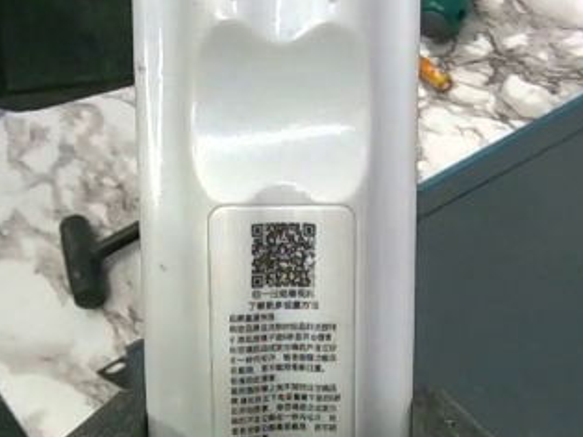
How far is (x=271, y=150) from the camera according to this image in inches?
4.78

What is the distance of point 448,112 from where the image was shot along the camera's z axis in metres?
0.47

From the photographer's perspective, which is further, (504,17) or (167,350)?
(504,17)

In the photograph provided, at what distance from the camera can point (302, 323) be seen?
0.12 meters

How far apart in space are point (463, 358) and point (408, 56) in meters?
0.23

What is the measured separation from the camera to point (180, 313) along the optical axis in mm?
121

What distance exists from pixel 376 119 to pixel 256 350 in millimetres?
43

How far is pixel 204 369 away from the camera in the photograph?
0.395ft

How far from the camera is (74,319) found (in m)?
0.49

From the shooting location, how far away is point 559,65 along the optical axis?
1.501ft

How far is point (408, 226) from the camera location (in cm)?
12.7

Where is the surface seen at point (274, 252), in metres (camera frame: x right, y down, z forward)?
(-0.003, 0.006, 0.121)

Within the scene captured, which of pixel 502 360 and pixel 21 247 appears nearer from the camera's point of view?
pixel 502 360

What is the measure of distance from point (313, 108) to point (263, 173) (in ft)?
0.04

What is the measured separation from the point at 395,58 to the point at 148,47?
0.04m

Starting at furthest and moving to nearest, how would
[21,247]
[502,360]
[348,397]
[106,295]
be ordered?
[21,247] > [106,295] > [502,360] > [348,397]

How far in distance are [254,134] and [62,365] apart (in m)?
0.40

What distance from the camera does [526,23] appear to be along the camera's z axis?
0.49 meters

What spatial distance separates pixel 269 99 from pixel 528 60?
15.28 inches

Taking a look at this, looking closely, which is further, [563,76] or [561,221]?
[563,76]

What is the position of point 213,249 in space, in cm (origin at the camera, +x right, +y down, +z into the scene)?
(-1.3, 0.5, 12.0)

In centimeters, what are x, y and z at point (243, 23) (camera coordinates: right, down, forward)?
(-0.8, -3.1, 12.1)

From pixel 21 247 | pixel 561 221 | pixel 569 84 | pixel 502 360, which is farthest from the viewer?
pixel 21 247
